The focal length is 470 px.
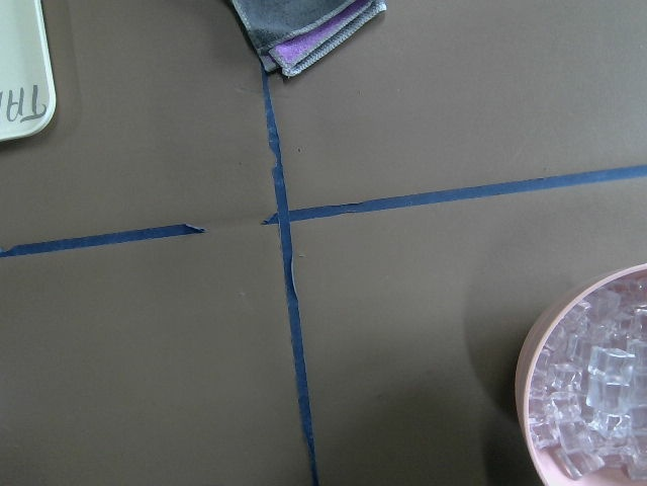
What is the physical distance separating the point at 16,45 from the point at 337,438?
1.539 ft

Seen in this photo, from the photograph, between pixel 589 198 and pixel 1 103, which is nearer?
pixel 589 198

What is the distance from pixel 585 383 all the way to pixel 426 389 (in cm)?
12.7

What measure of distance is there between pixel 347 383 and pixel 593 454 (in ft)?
0.657

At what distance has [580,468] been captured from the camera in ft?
1.164

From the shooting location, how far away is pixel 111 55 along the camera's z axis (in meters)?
0.429

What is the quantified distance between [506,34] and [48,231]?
1.483 feet

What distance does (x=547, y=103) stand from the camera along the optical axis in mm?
408

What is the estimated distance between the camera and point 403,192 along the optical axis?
0.416 meters

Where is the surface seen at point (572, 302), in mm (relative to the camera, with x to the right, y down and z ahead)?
(170, 42, 320)

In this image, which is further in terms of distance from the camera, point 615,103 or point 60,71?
point 60,71

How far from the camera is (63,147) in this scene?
0.433m

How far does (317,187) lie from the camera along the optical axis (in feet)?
1.380

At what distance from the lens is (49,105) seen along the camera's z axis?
42.4 centimetres

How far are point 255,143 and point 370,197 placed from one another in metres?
0.115

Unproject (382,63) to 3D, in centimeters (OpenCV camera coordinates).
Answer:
(5.1, -15.8, 41.5)

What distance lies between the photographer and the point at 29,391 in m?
0.439

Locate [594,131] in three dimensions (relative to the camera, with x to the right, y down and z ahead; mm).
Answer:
(235, -96, 406)

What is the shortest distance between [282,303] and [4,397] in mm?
281

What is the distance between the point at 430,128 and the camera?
0.414m
